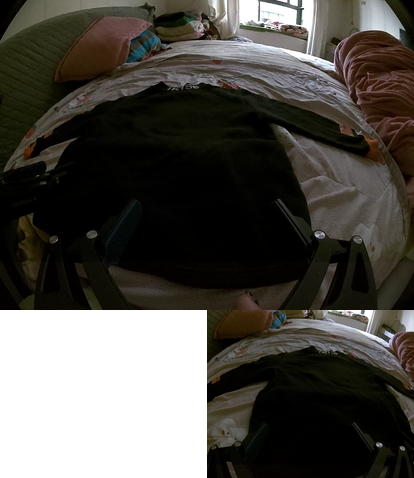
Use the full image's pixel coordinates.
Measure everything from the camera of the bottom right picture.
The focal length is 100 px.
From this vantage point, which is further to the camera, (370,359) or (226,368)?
(370,359)

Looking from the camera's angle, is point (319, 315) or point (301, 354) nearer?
point (301, 354)

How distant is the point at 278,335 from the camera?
539 millimetres

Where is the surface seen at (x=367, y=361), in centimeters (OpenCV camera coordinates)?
(29.5, -17.2, 42.9)

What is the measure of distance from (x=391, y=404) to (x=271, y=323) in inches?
31.78

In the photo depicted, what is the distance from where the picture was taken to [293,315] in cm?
132.1

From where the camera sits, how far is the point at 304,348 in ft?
1.385

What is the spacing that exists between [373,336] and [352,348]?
134.3 centimetres

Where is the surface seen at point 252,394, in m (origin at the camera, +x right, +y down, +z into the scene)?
(-0.145, 0.001, 0.214)

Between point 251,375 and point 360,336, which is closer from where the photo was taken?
point 251,375

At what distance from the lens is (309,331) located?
576 millimetres

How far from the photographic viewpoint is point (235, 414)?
0.164 metres

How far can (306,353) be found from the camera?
0.377 m

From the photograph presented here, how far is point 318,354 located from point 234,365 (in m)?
0.353

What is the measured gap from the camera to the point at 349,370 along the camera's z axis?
326 mm

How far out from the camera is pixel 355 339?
67.3cm

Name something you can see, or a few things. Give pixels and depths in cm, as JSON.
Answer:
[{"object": "printed bedsheet", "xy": [282, 342], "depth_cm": 45.8}]

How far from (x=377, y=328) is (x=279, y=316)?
2941 mm
